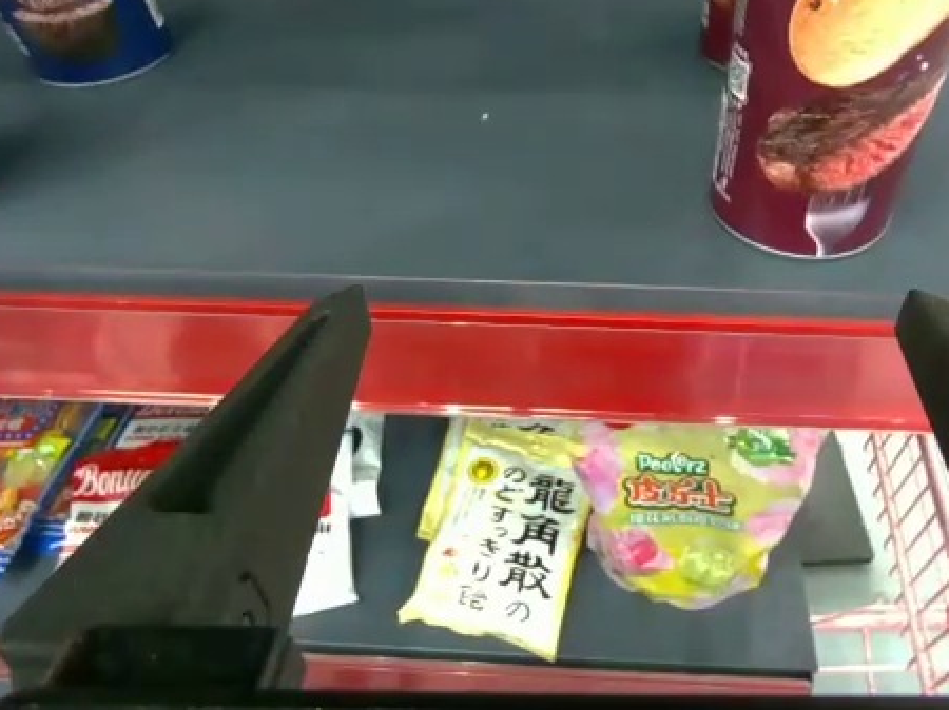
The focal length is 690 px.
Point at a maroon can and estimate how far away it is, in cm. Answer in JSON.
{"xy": [831, 104], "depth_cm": 20.0}
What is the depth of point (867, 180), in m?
0.218
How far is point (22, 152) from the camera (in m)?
0.304
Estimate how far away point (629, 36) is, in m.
0.373
